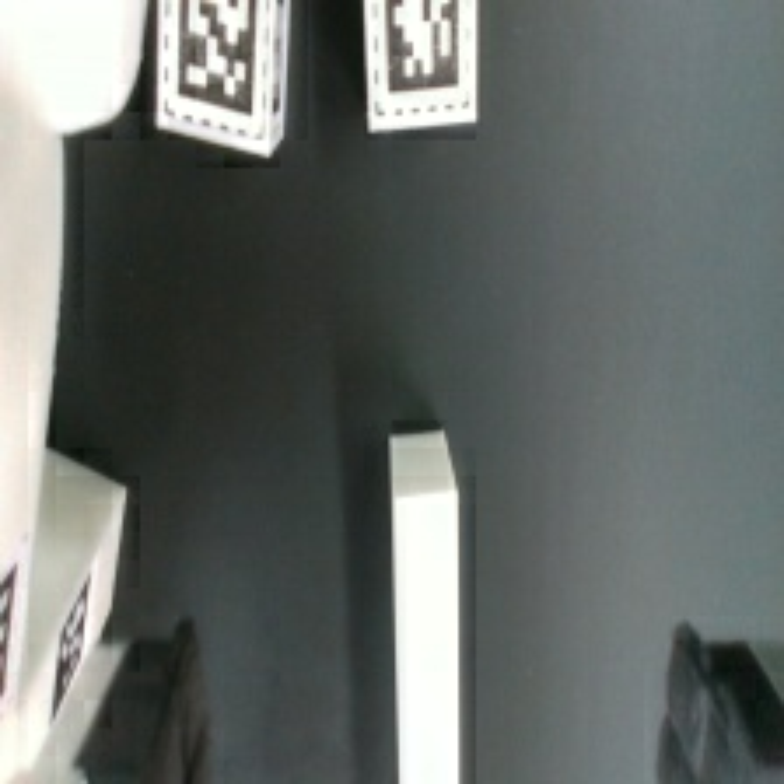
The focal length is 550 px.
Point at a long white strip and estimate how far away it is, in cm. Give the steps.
Pixel: (425, 519)
Edges: (398, 608), (457, 607)
Span in the image = √((457 - 398)² + (608 - 607)²) = 59 px
Real span ≈ 2.0 cm
Depth = focal length · real span / span in the image = 550 · 2.0 / 59 = 18.6 cm
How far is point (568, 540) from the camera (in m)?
0.221
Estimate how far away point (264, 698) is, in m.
0.224
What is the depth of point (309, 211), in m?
0.189
